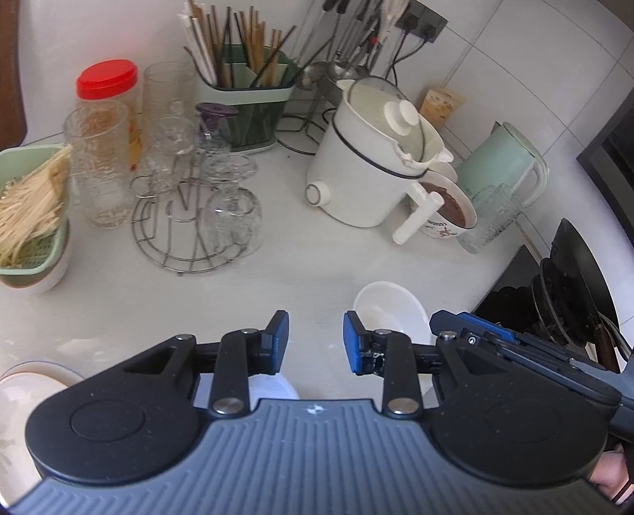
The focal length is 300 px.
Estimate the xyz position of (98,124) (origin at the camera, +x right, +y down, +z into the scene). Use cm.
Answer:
(-26.8, -15.2, 26.8)

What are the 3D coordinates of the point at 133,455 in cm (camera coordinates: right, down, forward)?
(-3.5, 3.9, 3.8)

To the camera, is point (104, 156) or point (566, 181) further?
point (566, 181)

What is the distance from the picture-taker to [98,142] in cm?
22.6

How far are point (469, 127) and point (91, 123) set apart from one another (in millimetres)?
1009

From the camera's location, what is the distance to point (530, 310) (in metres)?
0.53

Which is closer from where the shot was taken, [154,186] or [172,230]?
[154,186]

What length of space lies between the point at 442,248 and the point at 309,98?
0.43m

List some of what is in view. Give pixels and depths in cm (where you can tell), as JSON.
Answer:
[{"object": "white electric pot", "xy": [377, 174], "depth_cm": 39.9}, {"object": "black stove", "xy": [555, 301], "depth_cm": 46.4}, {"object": "white bowl", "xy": [390, 307], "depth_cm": 40.7}, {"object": "chopstick holder", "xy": [246, 107], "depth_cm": 41.4}, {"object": "plate", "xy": [24, 392]}, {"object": "red-lidded jar", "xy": [109, 103], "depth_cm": 27.3}]

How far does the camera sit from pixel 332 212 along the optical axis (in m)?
0.48

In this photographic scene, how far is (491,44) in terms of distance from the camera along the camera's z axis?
0.65 m

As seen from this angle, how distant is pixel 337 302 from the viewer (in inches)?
15.87

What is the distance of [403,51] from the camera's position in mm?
609

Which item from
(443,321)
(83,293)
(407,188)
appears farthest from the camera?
(407,188)

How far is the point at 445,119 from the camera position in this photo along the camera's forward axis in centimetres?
86.6

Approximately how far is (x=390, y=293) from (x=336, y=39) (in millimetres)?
448

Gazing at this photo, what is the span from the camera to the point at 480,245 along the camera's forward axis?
0.58 m

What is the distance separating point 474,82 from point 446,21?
27.2 centimetres
